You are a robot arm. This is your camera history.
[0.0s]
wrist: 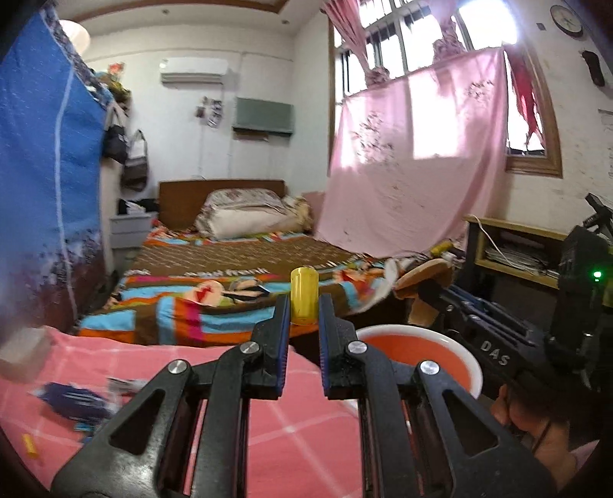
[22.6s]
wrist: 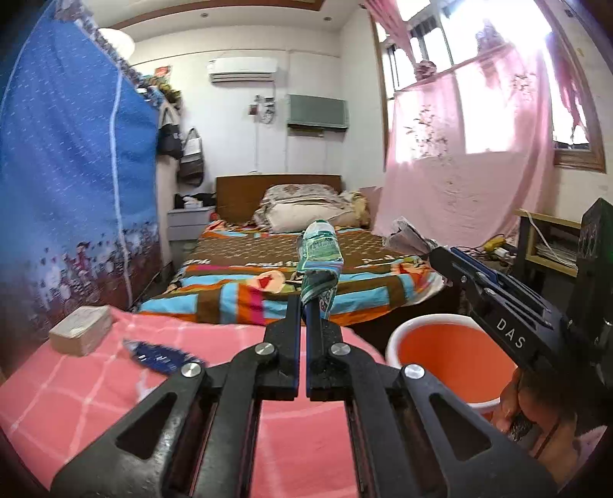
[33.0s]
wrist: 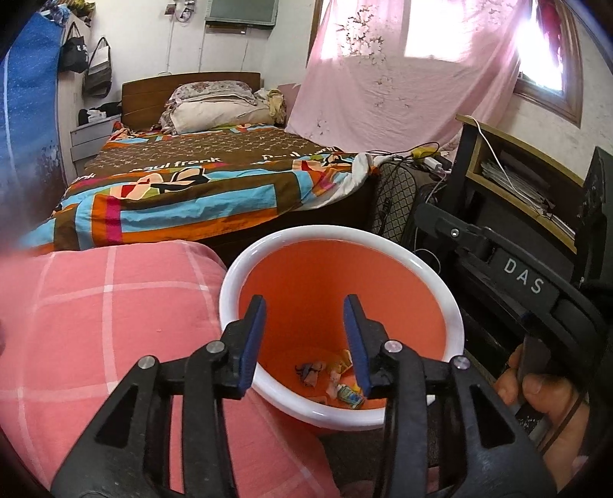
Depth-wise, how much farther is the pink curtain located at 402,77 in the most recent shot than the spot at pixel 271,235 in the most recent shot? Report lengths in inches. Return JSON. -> {"estimate_in": 21.1}
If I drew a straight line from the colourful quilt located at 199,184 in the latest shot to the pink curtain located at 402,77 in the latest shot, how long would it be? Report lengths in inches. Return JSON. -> {"estimate_in": 40.7}
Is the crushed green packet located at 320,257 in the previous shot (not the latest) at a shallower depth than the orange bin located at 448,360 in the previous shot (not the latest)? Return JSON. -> {"estimate": true}
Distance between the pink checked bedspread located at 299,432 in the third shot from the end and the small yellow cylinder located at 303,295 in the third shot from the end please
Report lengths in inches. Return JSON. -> {"estimate_in": 7.3}
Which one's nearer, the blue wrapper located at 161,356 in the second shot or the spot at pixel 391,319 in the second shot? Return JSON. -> {"estimate": "blue wrapper located at 161,356 in the second shot"}
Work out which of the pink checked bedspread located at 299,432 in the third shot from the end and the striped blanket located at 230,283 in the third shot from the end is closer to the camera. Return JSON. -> {"estimate": "pink checked bedspread"}
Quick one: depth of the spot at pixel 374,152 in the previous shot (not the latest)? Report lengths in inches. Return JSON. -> {"estimate_in": 79.7}
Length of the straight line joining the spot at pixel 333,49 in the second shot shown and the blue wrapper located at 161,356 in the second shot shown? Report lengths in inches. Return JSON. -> {"estimate_in": 140.0}
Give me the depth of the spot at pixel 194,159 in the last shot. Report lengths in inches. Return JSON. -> {"estimate_in": 35.6}
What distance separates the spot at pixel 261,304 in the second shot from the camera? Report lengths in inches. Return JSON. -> {"estimate_in": 25.3}
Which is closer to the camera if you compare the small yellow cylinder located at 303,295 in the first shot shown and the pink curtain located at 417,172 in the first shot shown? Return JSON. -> {"estimate": "small yellow cylinder"}
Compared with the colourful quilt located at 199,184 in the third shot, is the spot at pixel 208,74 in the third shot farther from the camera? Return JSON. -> {"estimate": true}
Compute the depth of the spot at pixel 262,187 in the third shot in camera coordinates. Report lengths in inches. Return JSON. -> {"estimate_in": 23.0}
